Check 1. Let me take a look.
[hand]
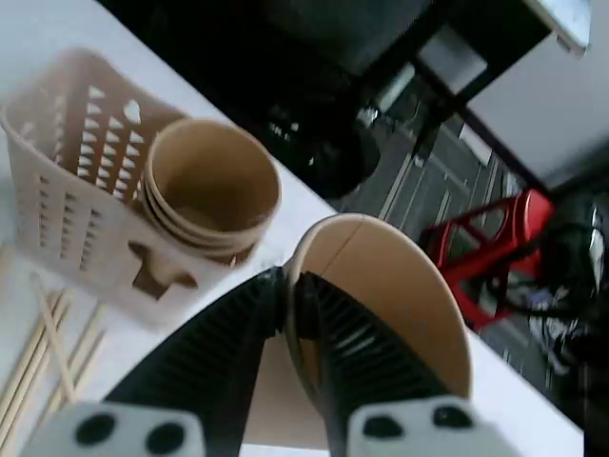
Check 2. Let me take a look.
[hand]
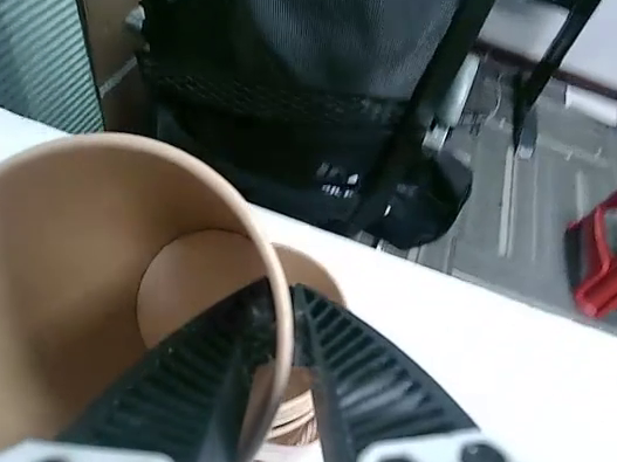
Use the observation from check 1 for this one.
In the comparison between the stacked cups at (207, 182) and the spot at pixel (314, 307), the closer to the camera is the spot at pixel (314, 307).
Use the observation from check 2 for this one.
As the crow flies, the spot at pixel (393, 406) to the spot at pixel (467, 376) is 35 cm.
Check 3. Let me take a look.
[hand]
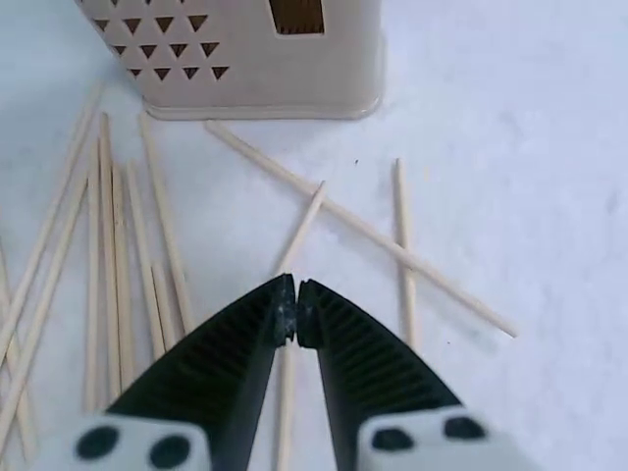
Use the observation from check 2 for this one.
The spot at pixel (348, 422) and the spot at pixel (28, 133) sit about 52 cm from each other.
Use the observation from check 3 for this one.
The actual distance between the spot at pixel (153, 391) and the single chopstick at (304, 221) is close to 15 cm.
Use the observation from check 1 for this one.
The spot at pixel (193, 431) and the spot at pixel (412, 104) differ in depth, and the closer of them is the spot at pixel (193, 431).
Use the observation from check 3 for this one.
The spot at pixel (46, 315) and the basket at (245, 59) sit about 17 cm from each other.
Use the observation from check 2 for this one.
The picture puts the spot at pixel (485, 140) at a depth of 192 cm.
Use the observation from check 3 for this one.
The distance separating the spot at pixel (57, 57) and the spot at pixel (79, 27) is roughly 3 cm.
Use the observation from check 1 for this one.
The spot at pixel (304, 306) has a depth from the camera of 12 cm.
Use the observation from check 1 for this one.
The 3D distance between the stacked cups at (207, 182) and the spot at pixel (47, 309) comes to 17 cm.
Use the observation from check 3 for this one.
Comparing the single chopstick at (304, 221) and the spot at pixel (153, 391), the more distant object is the single chopstick at (304, 221).
